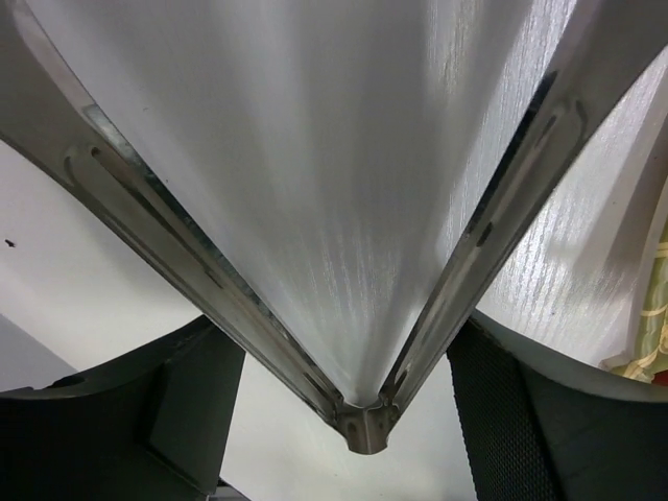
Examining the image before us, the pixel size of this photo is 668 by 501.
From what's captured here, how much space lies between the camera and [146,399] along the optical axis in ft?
0.25

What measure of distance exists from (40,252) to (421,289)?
12.3 centimetres

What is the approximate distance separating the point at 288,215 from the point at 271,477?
295 millimetres

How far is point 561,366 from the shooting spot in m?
0.08

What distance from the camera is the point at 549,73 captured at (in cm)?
8.2

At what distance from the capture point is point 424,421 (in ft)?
0.76

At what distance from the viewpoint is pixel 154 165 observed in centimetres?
10.1

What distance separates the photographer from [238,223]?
11.6 cm

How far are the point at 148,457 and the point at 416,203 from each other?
0.08m

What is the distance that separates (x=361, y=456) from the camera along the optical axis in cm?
28.4

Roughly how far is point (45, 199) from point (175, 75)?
5.7 centimetres

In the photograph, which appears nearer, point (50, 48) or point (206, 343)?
point (50, 48)

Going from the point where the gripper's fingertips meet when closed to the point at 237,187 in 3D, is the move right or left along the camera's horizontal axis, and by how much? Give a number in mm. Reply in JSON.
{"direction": "left", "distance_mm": 27}

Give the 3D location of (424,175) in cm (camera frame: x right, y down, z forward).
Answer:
(2.2, -1.9, 10.3)

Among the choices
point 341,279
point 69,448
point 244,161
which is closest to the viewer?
point 69,448

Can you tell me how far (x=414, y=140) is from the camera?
96 mm

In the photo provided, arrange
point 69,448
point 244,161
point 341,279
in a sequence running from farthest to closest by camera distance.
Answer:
point 341,279
point 244,161
point 69,448

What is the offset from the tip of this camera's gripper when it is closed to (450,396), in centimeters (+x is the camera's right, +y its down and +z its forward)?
(5.5, 5.4, 5.6)

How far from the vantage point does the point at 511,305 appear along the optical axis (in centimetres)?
14.6

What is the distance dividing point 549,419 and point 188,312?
0.12 meters

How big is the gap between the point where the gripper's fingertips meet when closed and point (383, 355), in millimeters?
40

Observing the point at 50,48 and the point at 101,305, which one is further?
the point at 101,305

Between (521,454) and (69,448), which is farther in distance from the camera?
(521,454)

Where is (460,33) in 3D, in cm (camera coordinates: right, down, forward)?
(2.3, -4.2, 7.8)

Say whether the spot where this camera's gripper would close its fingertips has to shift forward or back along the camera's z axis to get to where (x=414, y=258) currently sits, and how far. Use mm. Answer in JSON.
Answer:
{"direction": "back", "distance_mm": 23}

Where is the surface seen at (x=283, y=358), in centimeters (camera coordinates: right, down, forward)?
(-2.0, 3.9, 14.9)

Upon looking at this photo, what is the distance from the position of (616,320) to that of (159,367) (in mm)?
159
